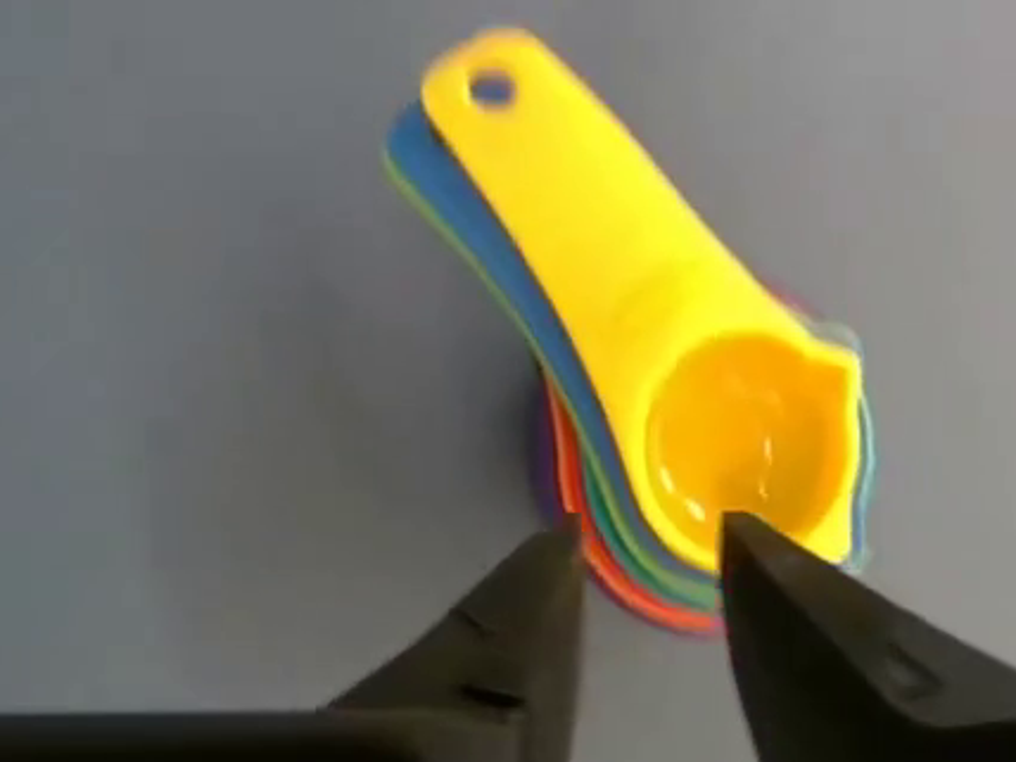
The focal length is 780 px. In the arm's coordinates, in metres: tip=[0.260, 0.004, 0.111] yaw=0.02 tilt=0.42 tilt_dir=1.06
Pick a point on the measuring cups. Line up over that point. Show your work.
Measuring cups: at (661, 404)
Spot straight below the gripper: (541, 488)
Error right in the image ≈ 0.015 m
Error up in the image ≈ 0.024 m
Image right, in the arm's axes = (cos(yaw), sin(yaw)) = (cos(0.02), sin(0.02)) = (1.000, 0.020)
Image up, in the arm's axes = (-sin(yaw), cos(yaw)) = (-0.020, 1.000)
Move = error right · image right + error up · image up = 0.015 · (1.000, 0.020) + 0.024 · (-0.020, 1.000) = (0.015, 0.024) m
Target = tip + move = (0.260, 0.004) + (0.015, 0.024) = (0.275, 0.028) m
Distance to move = √(0.015² + 0.024²) = 0.028 m
Lined up before the move (within 0.02 m)? 0.028 ≥ 0.02, so no
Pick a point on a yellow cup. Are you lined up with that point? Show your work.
Yellow cup: at (732, 440)
Spot straight below the gripper: (541, 488)
Error right in the image ≈ 0.033 m
Error up in the image ≈ 0.015 m
Image right, in the arm's axes = (cos(yaw), sin(yaw)) = (cos(0.02), sin(0.02)) = (1.000, 0.020)
Image up, in the arm's axes = (-sin(yaw), cos(yaw)) = (-0.020, 1.000)
Move = error right · image right + error up · image up = 0.033 · (1.000, 0.020) + 0.015 · (-0.020, 1.000) = (0.033, 0.016) m
Target = tip + move = (0.260, 0.004) + (0.033, 0.016) = (0.293, 0.020) m
Distance to move = √(0.033² + 0.016²) = 0.037 m
Lined up (within 0.02 m)? 0.037 ≥ 0.02, so no
